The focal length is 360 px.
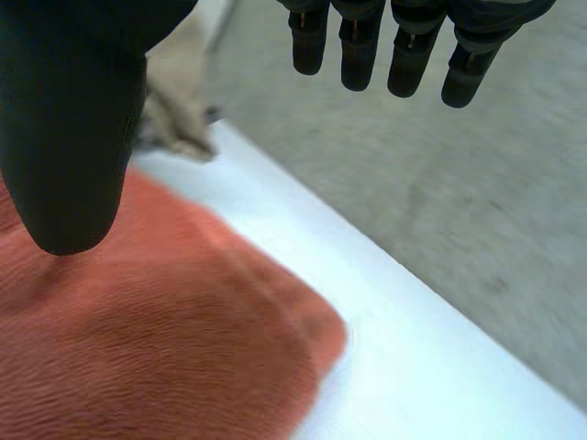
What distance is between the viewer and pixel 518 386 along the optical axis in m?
0.447

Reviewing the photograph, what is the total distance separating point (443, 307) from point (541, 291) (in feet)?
0.455

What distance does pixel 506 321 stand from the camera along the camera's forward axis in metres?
0.547

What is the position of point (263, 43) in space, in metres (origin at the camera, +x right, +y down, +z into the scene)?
(-0.058, -0.380, 0.787)

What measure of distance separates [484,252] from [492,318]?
103 millimetres

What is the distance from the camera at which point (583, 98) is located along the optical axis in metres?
0.494

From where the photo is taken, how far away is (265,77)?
0.785 metres

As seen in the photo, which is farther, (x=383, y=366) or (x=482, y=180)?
(x=482, y=180)

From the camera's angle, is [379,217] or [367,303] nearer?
[367,303]

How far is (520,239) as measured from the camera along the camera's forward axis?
0.536 m

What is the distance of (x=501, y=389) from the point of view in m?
0.412

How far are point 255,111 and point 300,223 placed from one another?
38.2 centimetres

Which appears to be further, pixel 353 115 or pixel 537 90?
pixel 353 115

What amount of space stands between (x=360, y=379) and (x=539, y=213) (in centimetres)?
41.1

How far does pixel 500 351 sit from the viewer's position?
524mm

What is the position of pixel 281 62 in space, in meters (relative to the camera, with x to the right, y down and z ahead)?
(-0.020, -0.327, 0.762)

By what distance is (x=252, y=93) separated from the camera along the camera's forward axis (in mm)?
805
